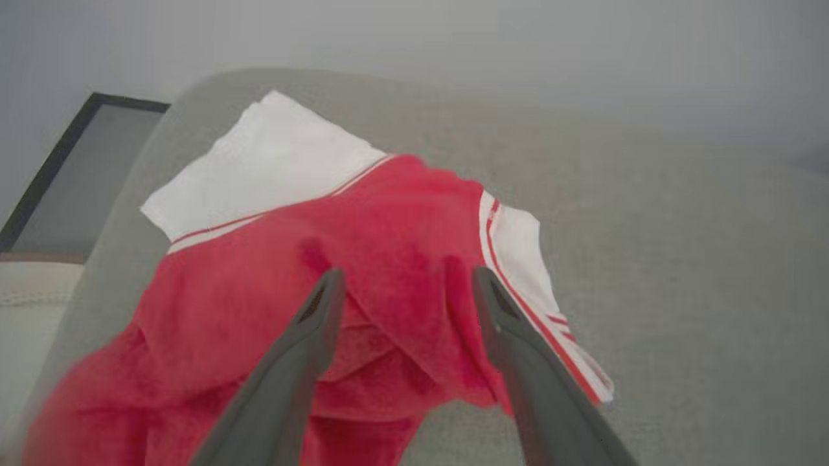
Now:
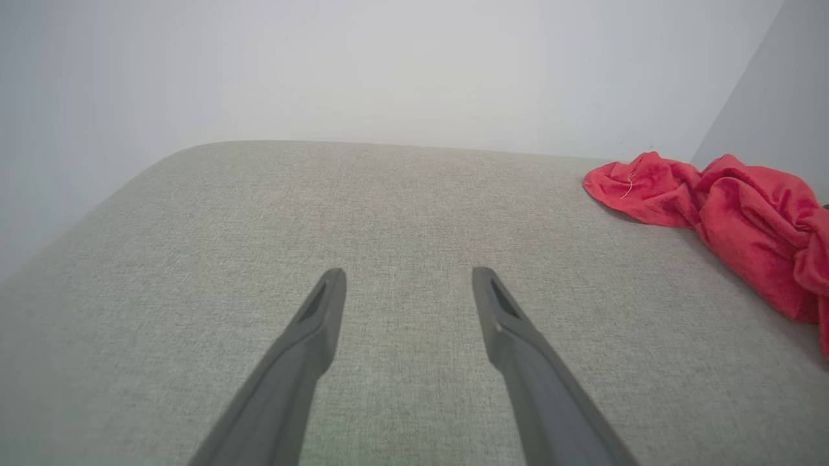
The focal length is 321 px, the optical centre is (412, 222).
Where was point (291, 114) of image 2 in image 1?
[387, 56]
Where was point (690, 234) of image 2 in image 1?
out of view
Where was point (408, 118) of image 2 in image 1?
[540, 91]
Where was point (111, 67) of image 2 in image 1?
out of view
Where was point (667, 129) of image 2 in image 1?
out of view
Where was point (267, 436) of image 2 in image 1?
on the gripper
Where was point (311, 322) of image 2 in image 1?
on the gripper
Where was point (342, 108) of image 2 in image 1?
[459, 62]
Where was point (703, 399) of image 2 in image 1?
out of view
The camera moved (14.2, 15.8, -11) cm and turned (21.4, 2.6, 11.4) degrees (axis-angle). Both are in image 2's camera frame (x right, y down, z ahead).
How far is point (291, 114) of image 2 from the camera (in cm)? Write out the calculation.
In image 1: (387, 56)
Lens distortion: small
Without the rotation = (387, 56) rotated by (-21.4, -2.6, -11.4) degrees = (358, 196)
Shift in y = 196 - 114 = 82 px
Pixels from centre = 196 - 222 = -26 px
Depth = (focal length * move down - pixels from centre * move ahead) / shift = (321 * 15.8 - (-26) * (-11)) / 82 = (5071.8 - 286) / 82 = 4785.8 / 82 = 58.4 cm
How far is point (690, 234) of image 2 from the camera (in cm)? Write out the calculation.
In image 1: out of view, so can't triangulate
Estimated depth ≈ 27.4 cm
